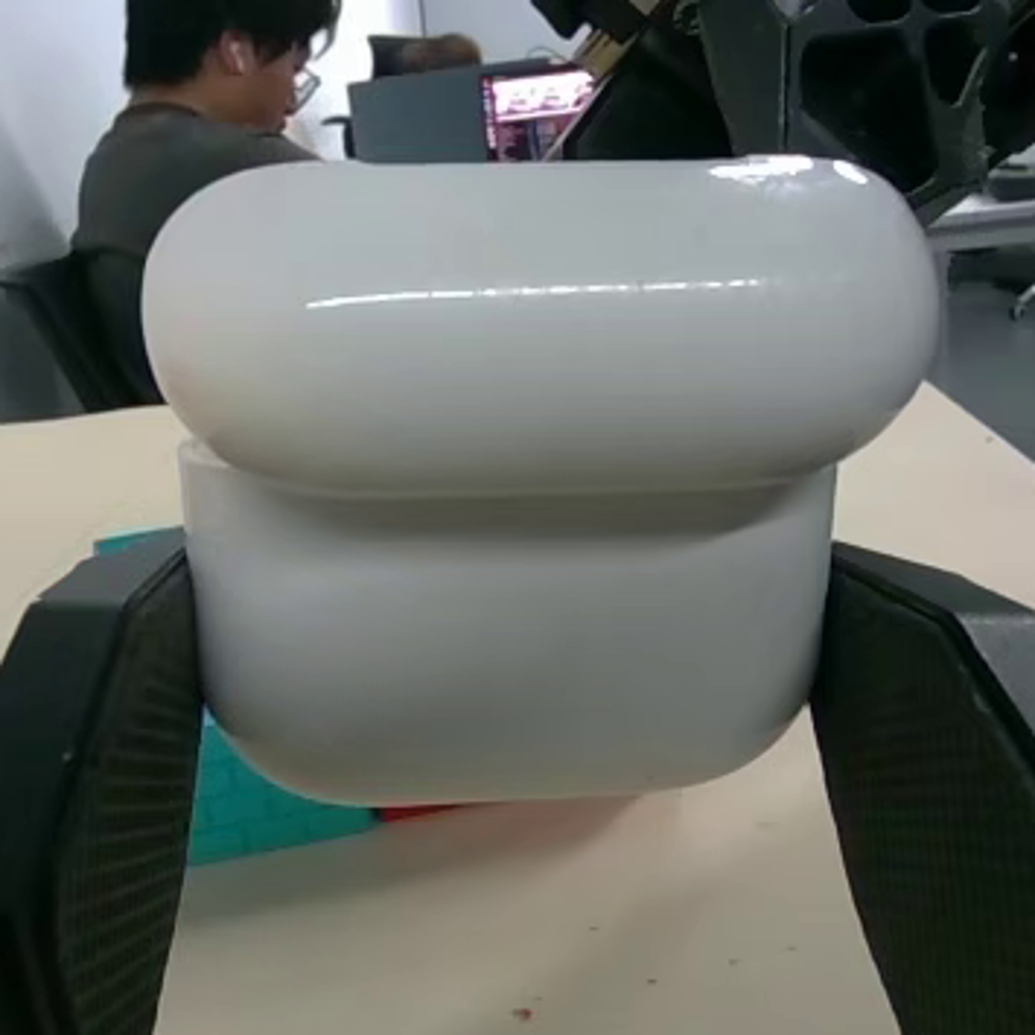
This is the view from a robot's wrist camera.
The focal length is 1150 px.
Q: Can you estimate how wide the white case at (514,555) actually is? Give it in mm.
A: About 50 millimeters, judging by the image.
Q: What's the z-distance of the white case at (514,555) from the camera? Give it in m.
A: It's 0.084 meters away.
